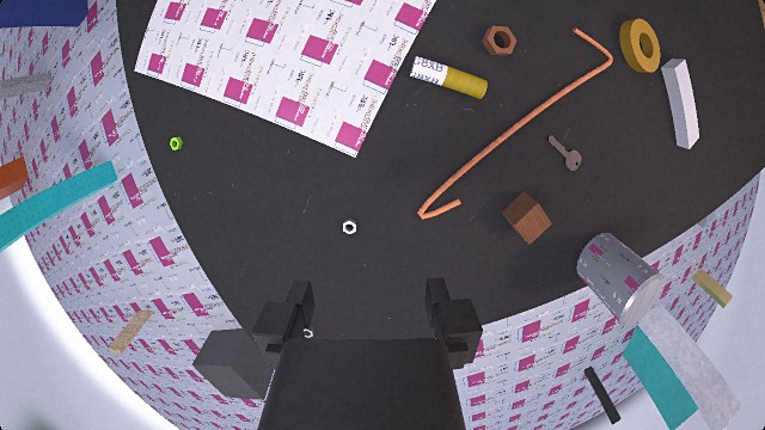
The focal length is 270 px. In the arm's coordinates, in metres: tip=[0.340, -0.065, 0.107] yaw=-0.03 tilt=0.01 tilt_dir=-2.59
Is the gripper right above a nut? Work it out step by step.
Nut: at (349, 229)
Going straight down, the gripper lands at: (373, 217)
Offset right in the image ≈ -0.024 m
Offset up in the image ≈ -0.012 m
Image right, in the arm's axes = (cos(yaw), sin(yaw)) = (cos(-0.03), sin(-0.03)) = (1.000, -0.030)
Image up, in the arm's axes = (-sin(yaw), cos(yaw)) = (0.030, 1.000)
Move = offset right · image right + offset up · image up = -0.024 · (1.000, -0.030) + (-0.012) · (0.030, 1.000) = (-0.024, -0.011) m
Target = tip + move = (0.340, -0.065) + (-0.024, -0.011) = (0.316, -0.076) m
Length of the move = √((-0.024)² + (-0.011)²) = 0.026 m
Lined up (within 0.02 m)? 0.026 ≥ 0.02, so no
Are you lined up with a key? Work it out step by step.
Key: at (569, 155)
Going straight down, the gripper lands at: (373, 217)
Offset right in the image ≈ 0.210 m
Offset up in the image ≈ 0.067 m
Image right, in the arm's axes = (cos(yaw), sin(yaw)) = (cos(-0.03), sin(-0.03)) = (1.000, -0.030)
Image up, in the arm's axes = (-sin(yaw), cos(yaw)) = (0.030, 1.000)
Move = offset right · image right + offset up · image up = 0.210 · (1.000, -0.030) + 0.067 · (0.030, 1.000) = (0.212, 0.061) m
Target = tip + move = (0.340, -0.065) + (0.212, 0.061) = (0.552, -0.004) m
Length of the move = √(0.212² + 0.061²) = 0.221 m
Lined up (within 0.02 m)? 0.221 ≥ 0.02, so no
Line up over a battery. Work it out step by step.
Battery: at (448, 77)
Going straight down, the gripper lands at: (373, 217)
Offset right in the image ≈ 0.067 m
Offset up in the image ≈ 0.132 m
Image right, in the arm's axes = (cos(yaw), sin(yaw)) = (cos(-0.03), sin(-0.03)) = (1.000, -0.030)
Image up, in the arm's axes = (-sin(yaw), cos(yaw)) = (0.030, 1.000)
Move = offset right · image right + offset up · image up = 0.067 · (1.000, -0.030) + 0.132 · (0.030, 1.000) = (0.071, 0.130) m
Target = tip + move = (0.340, -0.065) + (0.071, 0.130) = (0.411, 0.065) m
Length of the move = √(0.071² + 0.130²) = 0.148 m
Lined up before the move (within 0.02 m)? 0.148 ≥ 0.02, so no
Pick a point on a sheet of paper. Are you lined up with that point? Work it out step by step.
Sheet of paper: at (287, 57)
Going straight down, the gripper lands at: (373, 217)
Offset right in the image ≈ -0.072 m
Offset up in the image ≈ 0.159 m
Image right, in the arm's axes = (cos(yaw), sin(yaw)) = (cos(-0.03), sin(-0.03)) = (1.000, -0.030)
Image up, in the arm's axes = (-sin(yaw), cos(yaw)) = (0.030, 1.000)
Move = offset right · image right + offset up · image up = -0.072 · (1.000, -0.030) + 0.159 · (0.030, 1.000) = (-0.067, 0.161) m
Target = tip + move = (0.340, -0.065) + (-0.067, 0.161) = (0.273, 0.096) m
Length of the move = √((-0.067)² + 0.161²) = 0.174 m
Lined up (within 0.02 m)? 0.174 ≥ 0.02, so no
